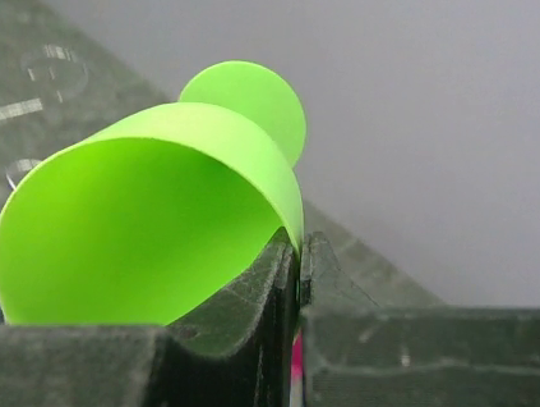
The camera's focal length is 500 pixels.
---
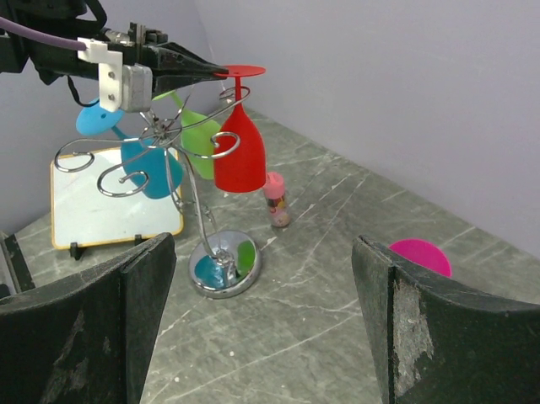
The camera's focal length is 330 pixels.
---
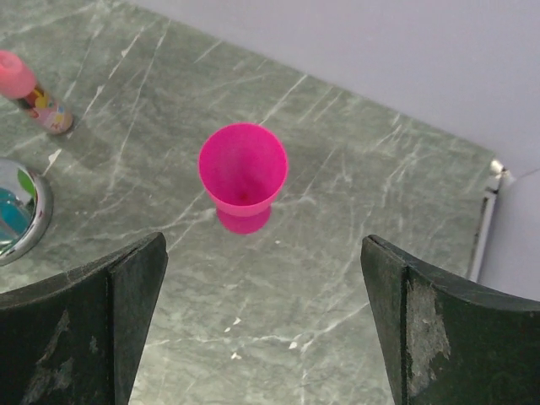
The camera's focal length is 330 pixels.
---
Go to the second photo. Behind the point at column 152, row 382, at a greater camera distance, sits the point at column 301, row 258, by 112 mm.
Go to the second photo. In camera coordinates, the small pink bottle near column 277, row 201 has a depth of 639 mm.
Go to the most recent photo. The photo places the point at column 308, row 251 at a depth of 456 mm.
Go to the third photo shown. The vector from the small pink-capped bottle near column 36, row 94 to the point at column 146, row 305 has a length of 400 mm.
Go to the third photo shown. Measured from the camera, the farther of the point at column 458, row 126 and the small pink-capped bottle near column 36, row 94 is the point at column 458, row 126.
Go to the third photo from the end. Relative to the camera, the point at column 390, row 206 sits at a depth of 692 mm.
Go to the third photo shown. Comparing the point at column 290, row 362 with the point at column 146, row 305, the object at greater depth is the point at column 290, row 362.
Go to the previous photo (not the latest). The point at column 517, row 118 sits 462 mm from the camera.
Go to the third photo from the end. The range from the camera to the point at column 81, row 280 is 162 mm.
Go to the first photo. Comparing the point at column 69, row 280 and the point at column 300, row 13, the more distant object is the point at column 300, row 13.
